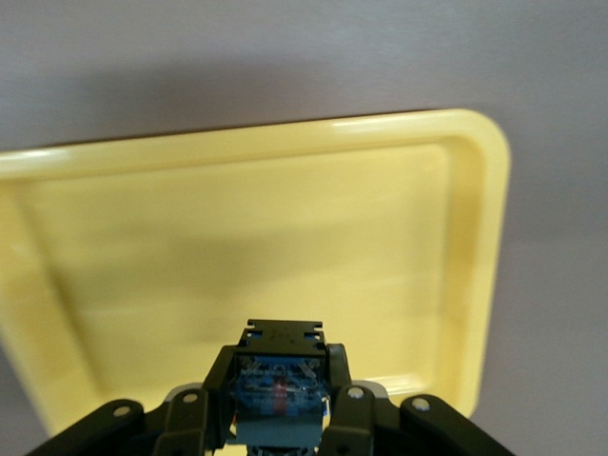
<question>Of point (x=558, y=243) and the small black-and-blue push-button switch @ (x=280, y=381), which sits deeper in the scene?</question>
<answer>point (x=558, y=243)</answer>
<question>what is distance of point (x=293, y=311) to the camera
[centimeters]</question>
<answer>28.2</answer>
<question>how far past point (x=266, y=380) is point (x=52, y=118), depth-wise
[centimeters]</question>
<answer>9.0</answer>
<question>I'm trying to tell which is farther from the camera, point (x=170, y=372) or point (x=220, y=40).</question>
<answer>point (x=170, y=372)</answer>
